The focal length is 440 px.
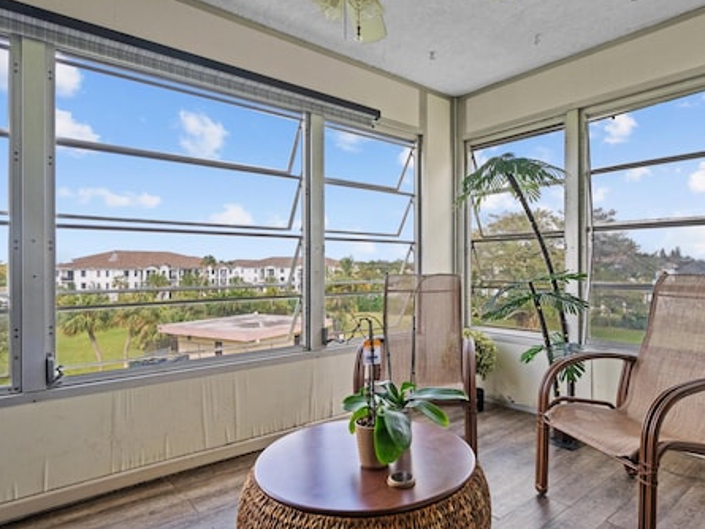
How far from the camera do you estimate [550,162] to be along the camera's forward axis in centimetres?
360

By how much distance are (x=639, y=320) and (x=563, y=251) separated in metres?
0.78

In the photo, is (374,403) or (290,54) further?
(290,54)

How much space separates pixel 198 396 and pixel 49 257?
1.12 metres

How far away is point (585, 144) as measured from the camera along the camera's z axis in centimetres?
332

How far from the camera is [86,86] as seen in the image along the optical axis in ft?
8.66

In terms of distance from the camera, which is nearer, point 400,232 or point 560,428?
point 560,428

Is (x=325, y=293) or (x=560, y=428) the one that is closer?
(x=560, y=428)

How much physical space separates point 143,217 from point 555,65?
3255mm

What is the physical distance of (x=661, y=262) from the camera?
288 cm

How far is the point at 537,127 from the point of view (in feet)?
12.0

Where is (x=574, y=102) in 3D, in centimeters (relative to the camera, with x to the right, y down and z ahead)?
(176, -128, 333)

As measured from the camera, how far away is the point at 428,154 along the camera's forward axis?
4086mm

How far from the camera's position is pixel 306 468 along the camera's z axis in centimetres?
166

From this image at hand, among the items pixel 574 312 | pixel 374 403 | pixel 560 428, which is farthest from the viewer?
pixel 574 312

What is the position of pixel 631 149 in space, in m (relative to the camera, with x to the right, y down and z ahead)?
(2.08, -0.85, 3.08)

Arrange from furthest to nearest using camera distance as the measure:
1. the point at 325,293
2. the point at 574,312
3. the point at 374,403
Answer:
1. the point at 325,293
2. the point at 574,312
3. the point at 374,403

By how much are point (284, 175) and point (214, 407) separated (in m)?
1.67

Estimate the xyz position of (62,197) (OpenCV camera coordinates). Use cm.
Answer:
(-153, -36, 257)

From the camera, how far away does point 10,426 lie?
7.66ft

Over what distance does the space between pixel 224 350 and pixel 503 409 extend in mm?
2367

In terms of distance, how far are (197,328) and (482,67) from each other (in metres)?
2.99

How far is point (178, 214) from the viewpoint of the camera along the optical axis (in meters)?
2.94
